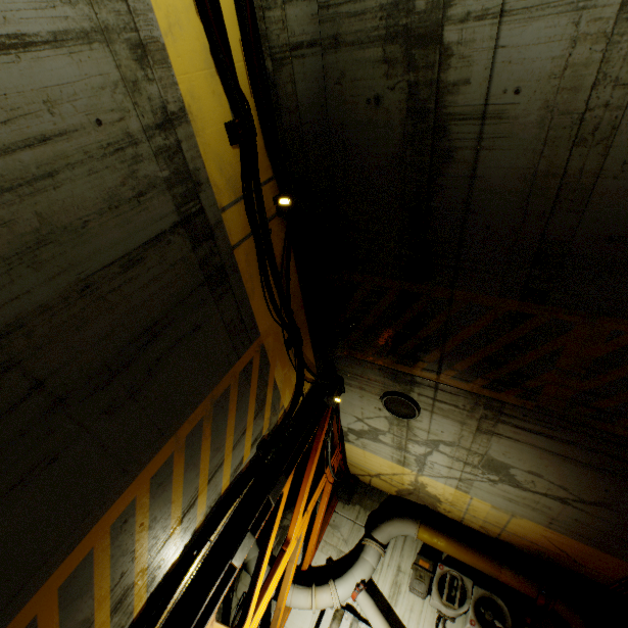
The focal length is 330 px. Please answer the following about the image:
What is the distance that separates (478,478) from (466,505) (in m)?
1.61

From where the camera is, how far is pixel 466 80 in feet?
10.4

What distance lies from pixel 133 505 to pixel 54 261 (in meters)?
2.44

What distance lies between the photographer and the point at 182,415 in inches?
138

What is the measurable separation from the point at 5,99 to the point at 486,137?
387 centimetres

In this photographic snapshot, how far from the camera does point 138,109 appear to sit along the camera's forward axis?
2415mm

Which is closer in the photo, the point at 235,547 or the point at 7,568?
the point at 7,568

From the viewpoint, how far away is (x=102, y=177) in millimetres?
2305

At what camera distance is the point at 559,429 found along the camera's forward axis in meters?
5.34

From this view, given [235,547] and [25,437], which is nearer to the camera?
[25,437]

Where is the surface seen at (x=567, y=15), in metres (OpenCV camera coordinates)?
(2.03, -2.40, 2.61)

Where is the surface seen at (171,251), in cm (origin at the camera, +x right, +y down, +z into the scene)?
(-129, -56, 293)

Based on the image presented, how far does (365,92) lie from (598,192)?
261 centimetres

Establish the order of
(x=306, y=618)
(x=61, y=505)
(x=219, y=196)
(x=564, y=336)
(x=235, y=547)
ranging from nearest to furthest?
1. (x=61, y=505)
2. (x=219, y=196)
3. (x=564, y=336)
4. (x=235, y=547)
5. (x=306, y=618)

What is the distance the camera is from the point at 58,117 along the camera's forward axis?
6.60ft

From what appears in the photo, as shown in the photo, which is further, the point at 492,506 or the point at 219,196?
the point at 492,506

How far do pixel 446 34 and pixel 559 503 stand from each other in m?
8.14

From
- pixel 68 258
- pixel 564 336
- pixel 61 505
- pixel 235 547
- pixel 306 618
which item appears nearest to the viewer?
pixel 68 258

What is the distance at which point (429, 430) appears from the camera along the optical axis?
7.07m

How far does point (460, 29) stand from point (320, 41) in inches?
56.2

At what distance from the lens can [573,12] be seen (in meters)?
2.59

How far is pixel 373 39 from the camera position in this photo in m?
3.30

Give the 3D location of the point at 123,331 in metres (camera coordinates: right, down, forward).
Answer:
(-1.58, 0.14, 2.70)
